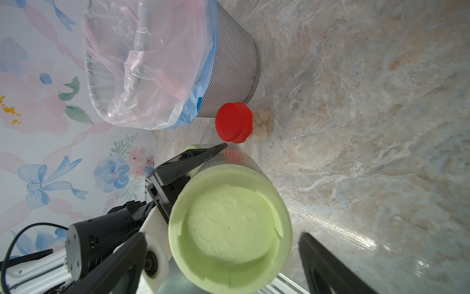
Would the red lid at x=234, y=117 need a longer hook than the pale green lid at x=230, y=228 to pull it in to the camera?
yes
For an observer way out past the red lid at x=234, y=117 and the pale green lid at x=230, y=228, facing the camera, which would be the foreground object, the pale green lid at x=230, y=228 or the red lid at x=234, y=117?
the red lid
